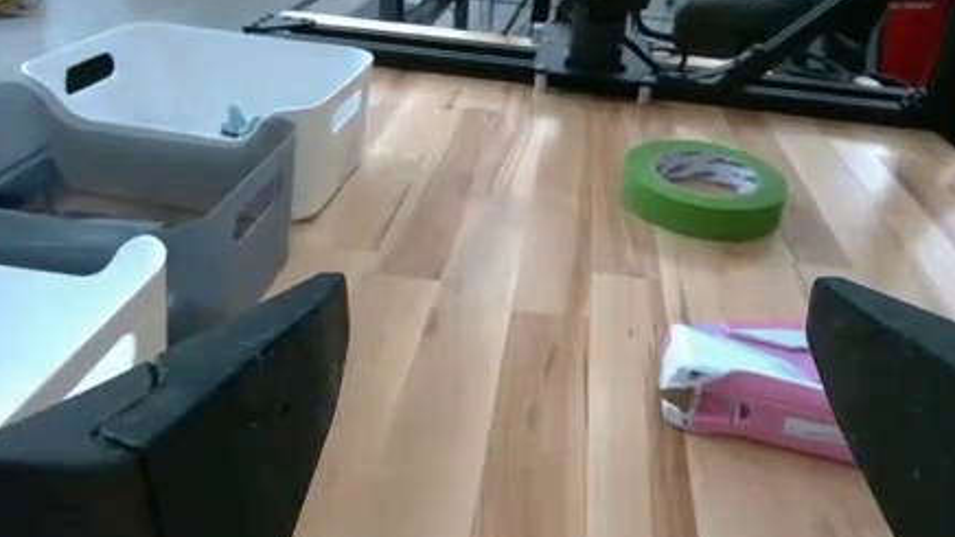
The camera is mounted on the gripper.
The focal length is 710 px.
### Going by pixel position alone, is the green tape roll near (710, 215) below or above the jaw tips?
The green tape roll near (710, 215) appears above the jaw tips in the picture.

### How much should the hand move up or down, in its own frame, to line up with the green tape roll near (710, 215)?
It's 12.3 cm down in the gripper's frame.

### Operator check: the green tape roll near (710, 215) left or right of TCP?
From what I can see, right.

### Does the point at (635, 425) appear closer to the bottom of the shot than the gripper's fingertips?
Yes.

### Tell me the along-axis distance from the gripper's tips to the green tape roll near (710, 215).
Looks like 36.1 cm.

